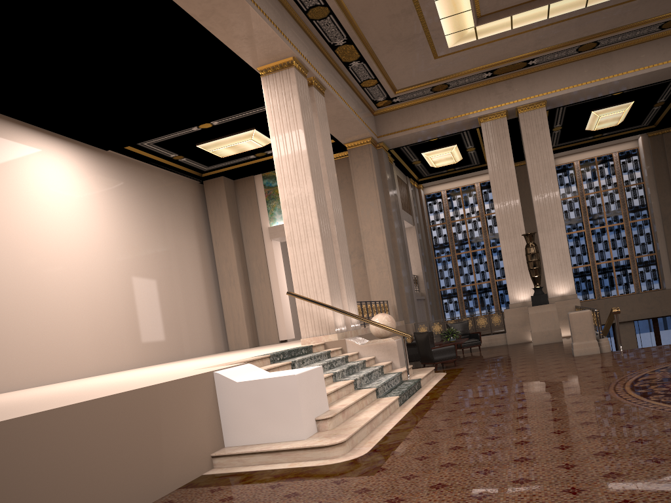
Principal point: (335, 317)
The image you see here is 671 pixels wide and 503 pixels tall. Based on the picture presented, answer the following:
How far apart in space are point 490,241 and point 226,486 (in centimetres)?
2006

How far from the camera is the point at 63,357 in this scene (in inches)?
467

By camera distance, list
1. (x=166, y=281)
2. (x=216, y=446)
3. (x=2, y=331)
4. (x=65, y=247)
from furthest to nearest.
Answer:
(x=166, y=281)
(x=65, y=247)
(x=2, y=331)
(x=216, y=446)

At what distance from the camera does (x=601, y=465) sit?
3967 mm

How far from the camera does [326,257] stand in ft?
36.0

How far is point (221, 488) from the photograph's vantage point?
497 cm

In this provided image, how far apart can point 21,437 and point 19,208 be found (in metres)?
9.16

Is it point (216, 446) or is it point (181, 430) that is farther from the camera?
point (216, 446)

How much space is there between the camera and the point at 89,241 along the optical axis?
1309cm

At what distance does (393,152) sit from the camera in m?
18.6

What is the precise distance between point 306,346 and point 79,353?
549cm

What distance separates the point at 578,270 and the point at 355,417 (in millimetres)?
18226

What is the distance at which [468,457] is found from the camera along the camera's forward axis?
4730 mm

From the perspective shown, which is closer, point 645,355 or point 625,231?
point 645,355

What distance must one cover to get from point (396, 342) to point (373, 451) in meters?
5.07

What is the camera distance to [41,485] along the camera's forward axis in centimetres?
385

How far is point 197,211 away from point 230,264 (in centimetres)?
192

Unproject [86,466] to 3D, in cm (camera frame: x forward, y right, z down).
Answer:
(424, -183, 109)

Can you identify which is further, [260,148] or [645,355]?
[260,148]

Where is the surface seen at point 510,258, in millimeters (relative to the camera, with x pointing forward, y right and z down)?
(15935, 4838, -1639)

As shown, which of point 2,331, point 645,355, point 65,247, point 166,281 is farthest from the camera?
point 166,281

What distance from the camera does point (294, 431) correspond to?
5.85 metres

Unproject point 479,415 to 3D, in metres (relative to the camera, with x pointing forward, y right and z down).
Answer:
(6.43, 1.60, 1.09)
